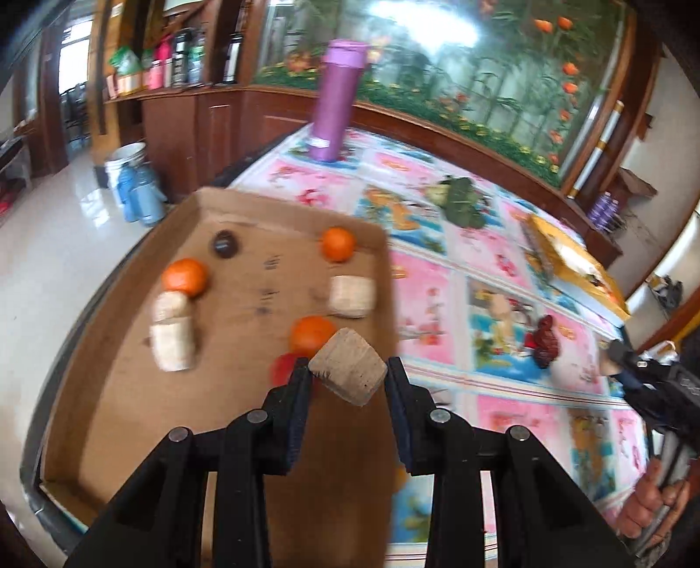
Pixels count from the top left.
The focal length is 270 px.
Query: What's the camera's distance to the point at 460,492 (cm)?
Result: 4 cm
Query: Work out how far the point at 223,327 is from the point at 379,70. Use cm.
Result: 132 cm
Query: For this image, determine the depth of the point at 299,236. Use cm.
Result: 26 cm
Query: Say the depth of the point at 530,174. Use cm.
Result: 107 cm
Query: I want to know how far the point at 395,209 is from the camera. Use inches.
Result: 14 in
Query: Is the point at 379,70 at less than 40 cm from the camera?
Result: no
